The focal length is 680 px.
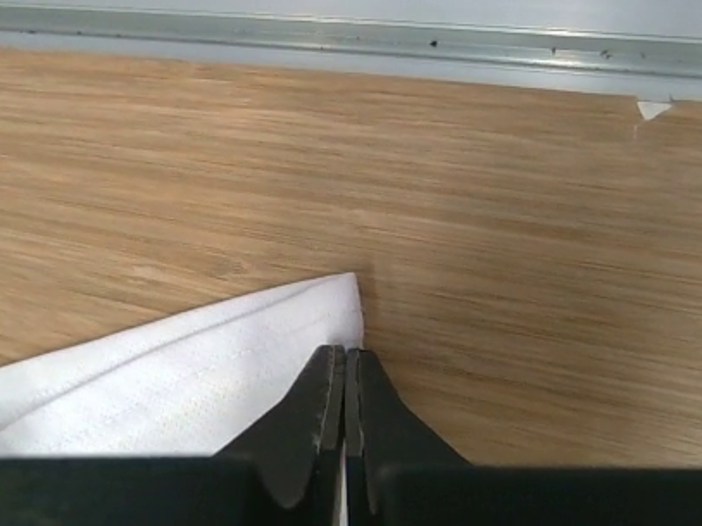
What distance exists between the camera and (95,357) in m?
0.179

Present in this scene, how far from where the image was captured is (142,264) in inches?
7.03

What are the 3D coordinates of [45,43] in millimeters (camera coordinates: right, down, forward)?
(-88, -63, 197)

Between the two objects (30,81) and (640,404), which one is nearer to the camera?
(640,404)

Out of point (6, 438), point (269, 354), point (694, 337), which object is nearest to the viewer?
point (694, 337)

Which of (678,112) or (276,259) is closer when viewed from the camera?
(678,112)

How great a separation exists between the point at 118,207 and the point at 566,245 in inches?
4.56

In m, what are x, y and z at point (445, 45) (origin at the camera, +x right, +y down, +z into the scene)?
(0.022, -0.051, 0.161)

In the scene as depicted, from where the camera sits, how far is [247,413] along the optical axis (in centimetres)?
16.1

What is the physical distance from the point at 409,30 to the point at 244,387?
0.311 ft

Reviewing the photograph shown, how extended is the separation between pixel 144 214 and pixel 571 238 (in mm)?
108

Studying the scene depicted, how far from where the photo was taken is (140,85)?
18.2 cm

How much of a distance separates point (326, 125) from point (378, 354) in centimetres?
5.6

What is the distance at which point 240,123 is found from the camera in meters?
0.171

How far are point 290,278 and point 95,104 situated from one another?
76mm

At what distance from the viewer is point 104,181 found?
184 mm

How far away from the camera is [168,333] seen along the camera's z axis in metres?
0.173

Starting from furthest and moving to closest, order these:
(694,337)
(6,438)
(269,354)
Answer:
1. (6,438)
2. (269,354)
3. (694,337)

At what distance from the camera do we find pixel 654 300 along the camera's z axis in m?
0.136

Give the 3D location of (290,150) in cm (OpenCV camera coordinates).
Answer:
(-1.5, -2.7, 16.6)

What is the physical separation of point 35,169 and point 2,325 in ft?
0.150

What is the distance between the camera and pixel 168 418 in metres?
0.167

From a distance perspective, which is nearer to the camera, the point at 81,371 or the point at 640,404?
the point at 640,404
